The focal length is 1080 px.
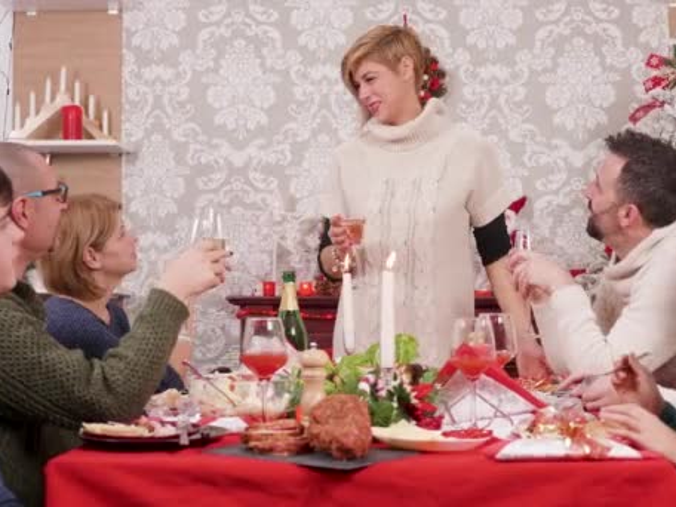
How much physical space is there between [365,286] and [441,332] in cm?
28

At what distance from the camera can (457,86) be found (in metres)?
5.19

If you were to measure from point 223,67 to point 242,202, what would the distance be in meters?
0.67

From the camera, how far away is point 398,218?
3250 millimetres

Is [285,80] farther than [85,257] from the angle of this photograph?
Yes

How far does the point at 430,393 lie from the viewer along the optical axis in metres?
2.10

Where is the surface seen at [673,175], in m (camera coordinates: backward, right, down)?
(-2.58, 0.81, -0.19)

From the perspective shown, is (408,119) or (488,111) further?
(488,111)

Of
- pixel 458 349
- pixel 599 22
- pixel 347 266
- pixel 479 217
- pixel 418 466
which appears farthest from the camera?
pixel 599 22

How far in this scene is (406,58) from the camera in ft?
10.5

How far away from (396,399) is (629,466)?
0.49 m

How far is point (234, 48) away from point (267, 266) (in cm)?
108

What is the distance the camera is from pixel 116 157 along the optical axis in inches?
209

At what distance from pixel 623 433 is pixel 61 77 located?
4089 millimetres

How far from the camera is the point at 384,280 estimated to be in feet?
6.97

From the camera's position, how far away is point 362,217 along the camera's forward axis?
3.28 meters

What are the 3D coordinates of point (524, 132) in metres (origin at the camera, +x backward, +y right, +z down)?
(-5.17, 0.90, -0.58)

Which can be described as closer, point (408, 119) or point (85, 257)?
point (85, 257)

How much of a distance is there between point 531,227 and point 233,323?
1.50m

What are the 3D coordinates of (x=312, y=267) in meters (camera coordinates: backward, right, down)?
(-5.12, -0.12, 0.07)

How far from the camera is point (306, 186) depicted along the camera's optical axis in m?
5.23

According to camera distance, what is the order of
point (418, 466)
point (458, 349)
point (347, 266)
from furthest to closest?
point (347, 266)
point (458, 349)
point (418, 466)

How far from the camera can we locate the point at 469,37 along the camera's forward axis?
5.20 m
